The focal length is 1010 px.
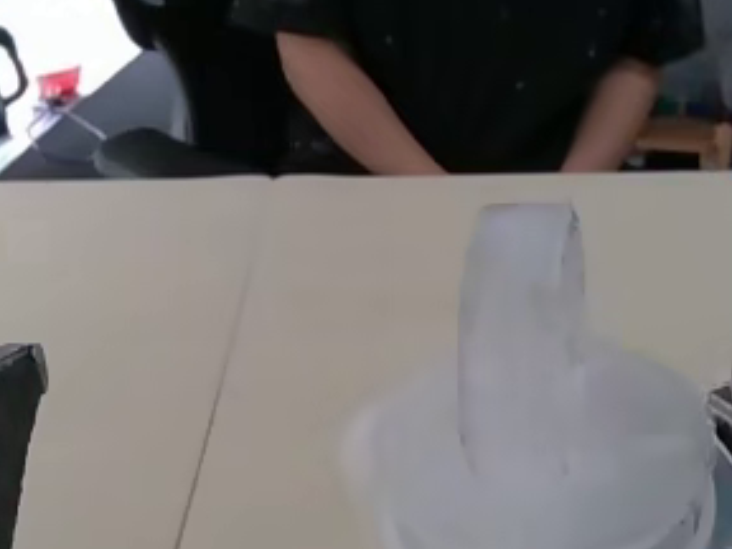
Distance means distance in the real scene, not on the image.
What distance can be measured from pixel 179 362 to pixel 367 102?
489mm

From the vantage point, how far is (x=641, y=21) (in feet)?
3.193

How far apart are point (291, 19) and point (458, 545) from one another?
0.855 meters

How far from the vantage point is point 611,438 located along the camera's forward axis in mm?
116

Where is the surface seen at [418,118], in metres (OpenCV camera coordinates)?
(0.048, -0.148, 0.965)

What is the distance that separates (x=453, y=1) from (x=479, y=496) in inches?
33.81

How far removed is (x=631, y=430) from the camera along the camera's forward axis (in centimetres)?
11.8

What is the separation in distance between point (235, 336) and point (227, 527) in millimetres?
137

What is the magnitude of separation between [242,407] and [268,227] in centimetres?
18.1

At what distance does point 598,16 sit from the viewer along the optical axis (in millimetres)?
950

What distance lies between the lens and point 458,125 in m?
0.967

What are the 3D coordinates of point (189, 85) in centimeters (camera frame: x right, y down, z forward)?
(-20.7, -22.1, 116.6)

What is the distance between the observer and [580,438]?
115 mm

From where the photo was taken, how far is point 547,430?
115 mm

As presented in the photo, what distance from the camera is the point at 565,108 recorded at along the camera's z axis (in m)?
0.982

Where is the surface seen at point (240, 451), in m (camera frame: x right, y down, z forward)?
(-0.056, 0.078, 0.440)

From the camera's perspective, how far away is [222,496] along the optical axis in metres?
0.416
